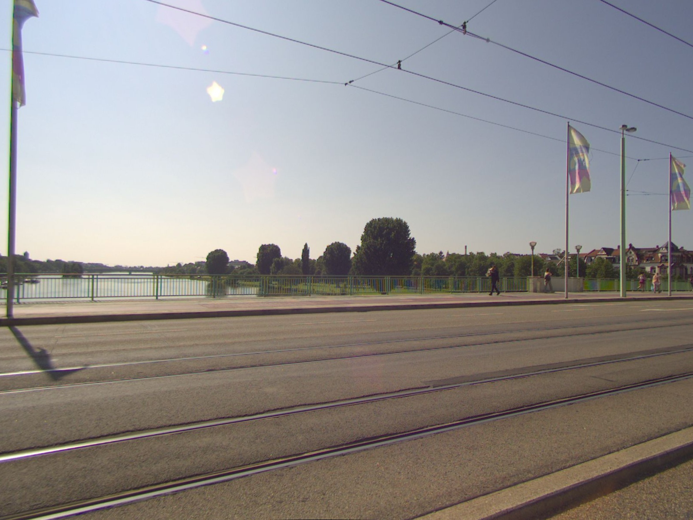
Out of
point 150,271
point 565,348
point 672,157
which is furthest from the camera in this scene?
point 672,157

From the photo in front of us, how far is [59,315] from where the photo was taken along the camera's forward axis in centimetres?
1211

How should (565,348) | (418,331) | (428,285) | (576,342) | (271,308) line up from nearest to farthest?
(565,348) → (576,342) → (418,331) → (271,308) → (428,285)

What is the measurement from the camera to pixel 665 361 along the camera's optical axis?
680cm

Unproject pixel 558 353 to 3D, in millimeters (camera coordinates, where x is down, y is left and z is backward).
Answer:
(1505, -3542, -7330)

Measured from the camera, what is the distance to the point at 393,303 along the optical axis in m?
18.4

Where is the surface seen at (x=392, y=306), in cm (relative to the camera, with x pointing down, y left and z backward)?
(191, -194, -1832)

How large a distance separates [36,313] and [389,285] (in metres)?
17.3

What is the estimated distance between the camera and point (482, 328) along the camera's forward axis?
1039 centimetres

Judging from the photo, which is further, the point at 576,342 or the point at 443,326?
the point at 443,326

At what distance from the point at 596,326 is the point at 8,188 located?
16.5 metres

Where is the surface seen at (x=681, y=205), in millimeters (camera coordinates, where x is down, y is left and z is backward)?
(-3676, -23633, -31311)

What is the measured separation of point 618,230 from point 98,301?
30265 mm

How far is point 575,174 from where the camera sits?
82.1 feet

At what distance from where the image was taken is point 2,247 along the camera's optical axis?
11.8 metres

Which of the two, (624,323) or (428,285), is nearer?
(624,323)

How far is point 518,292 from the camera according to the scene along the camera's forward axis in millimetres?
26588

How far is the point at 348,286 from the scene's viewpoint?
76.8 feet

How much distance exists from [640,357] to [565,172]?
833 inches

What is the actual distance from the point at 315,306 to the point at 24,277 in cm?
1125

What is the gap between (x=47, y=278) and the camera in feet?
53.1

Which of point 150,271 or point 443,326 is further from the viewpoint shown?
point 150,271

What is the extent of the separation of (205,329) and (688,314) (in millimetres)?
15169
